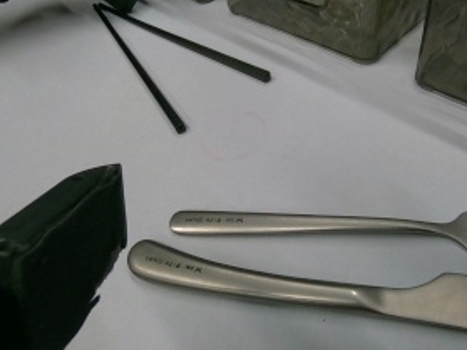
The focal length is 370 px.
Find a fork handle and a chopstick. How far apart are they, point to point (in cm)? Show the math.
Fork handle: pixel (191, 221), depth ≈ 17.9 cm
Chopstick: pixel (168, 111), depth ≈ 23.9 cm
Difference in the image plane ≈ 6.6 cm
Depth difference = 23.9 − 17.9 = 6.0 cm
Distance = √(difference in the image plane² + depth difference²) = √(6.6² + 6.0²) = 8.9 cm
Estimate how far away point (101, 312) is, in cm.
15.9
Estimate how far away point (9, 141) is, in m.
0.251
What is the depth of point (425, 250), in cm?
15.4
